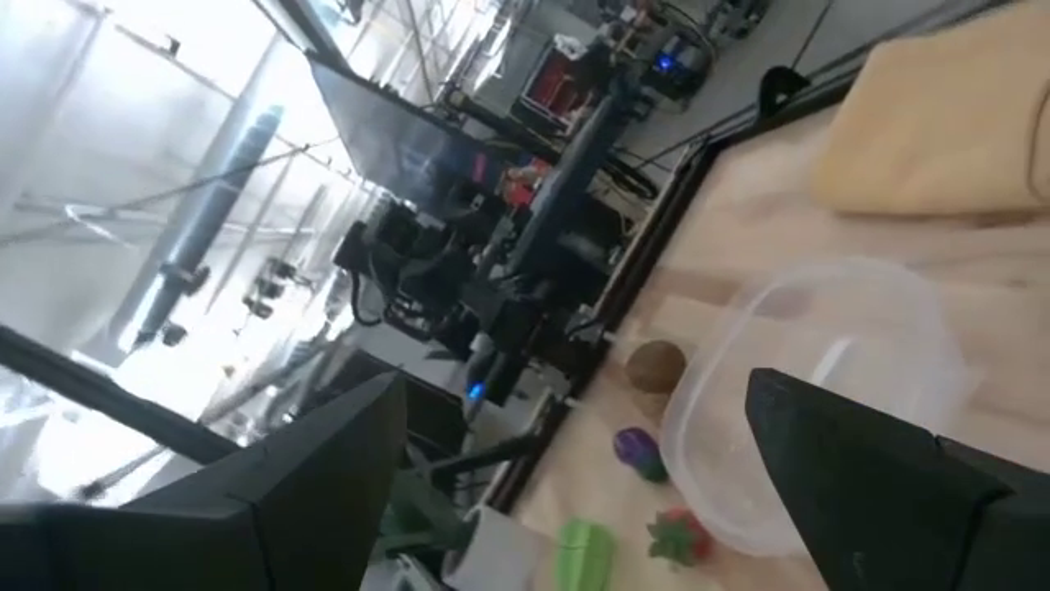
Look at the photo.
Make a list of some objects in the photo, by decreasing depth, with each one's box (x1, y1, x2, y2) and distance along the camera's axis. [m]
black monitor: [308, 53, 507, 217], 1.195 m
white cup: [441, 506, 556, 591], 0.594 m
brown round toy: [625, 340, 687, 424], 0.506 m
purple toy eggplant: [614, 427, 668, 483], 0.469 m
red toy strawberry: [648, 509, 714, 566], 0.352 m
clear plastic container: [661, 258, 971, 557], 0.323 m
folded yellow towel: [812, 0, 1050, 215], 0.313 m

